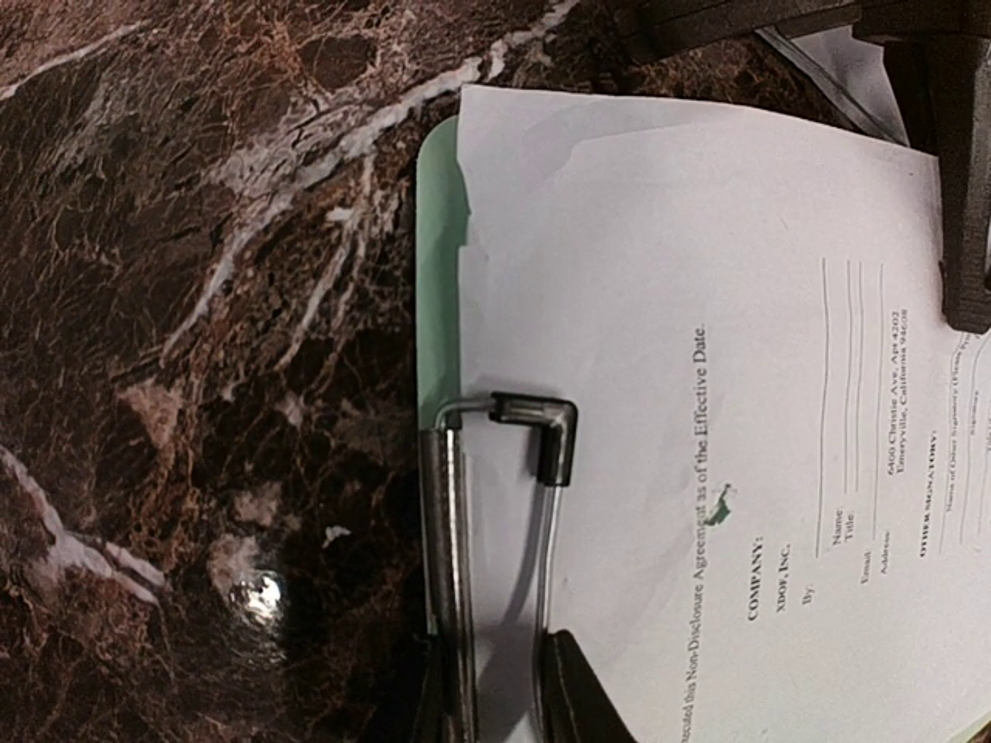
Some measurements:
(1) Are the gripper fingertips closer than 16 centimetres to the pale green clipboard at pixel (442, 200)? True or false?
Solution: True
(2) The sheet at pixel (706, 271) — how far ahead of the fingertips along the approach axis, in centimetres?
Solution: About 3.7 centimetres.
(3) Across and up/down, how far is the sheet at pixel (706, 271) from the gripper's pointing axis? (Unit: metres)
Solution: 0.043 metres right; 0.065 metres up.
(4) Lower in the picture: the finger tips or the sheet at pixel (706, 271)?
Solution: The finger tips.
